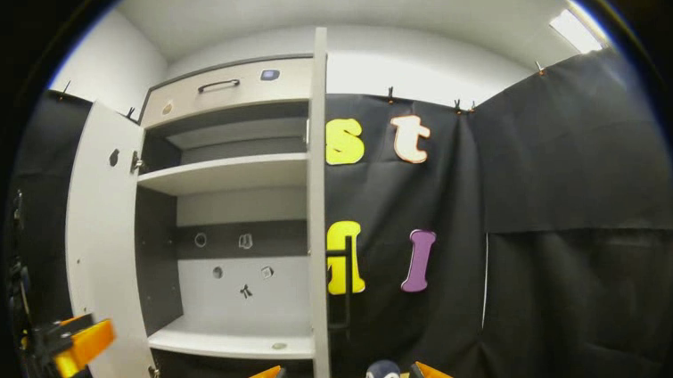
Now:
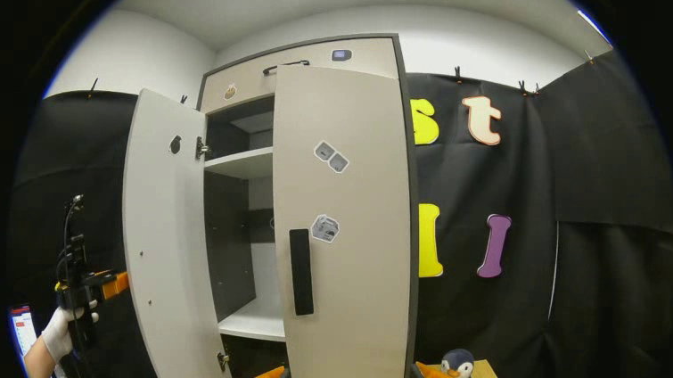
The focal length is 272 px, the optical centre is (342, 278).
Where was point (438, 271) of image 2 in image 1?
[360, 287]
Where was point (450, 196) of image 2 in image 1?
[372, 213]
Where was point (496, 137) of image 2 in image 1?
[423, 155]
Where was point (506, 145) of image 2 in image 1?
[434, 162]
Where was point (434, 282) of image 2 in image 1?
[357, 297]
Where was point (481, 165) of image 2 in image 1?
[406, 182]
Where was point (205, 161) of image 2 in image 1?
[139, 175]
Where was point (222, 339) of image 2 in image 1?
[152, 353]
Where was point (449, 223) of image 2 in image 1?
[371, 240]
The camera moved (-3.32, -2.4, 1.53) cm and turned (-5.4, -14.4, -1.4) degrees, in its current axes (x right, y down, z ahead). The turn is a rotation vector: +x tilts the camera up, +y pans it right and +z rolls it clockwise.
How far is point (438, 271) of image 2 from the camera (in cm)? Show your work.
In image 1: (360, 287)
Lens distortion: small
Corrected for the turn = (360, 287) rotated by (5.4, 14.4, 1.4) degrees = (432, 262)
Disparity in y = 262 - 271 = -9 px, too small to triangulate
Estimated depth ~ 102.7 cm
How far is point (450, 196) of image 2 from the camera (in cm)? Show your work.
In image 1: (372, 213)
Lens distortion: too large to triangulate
Estimated depth ~ 93.8 cm
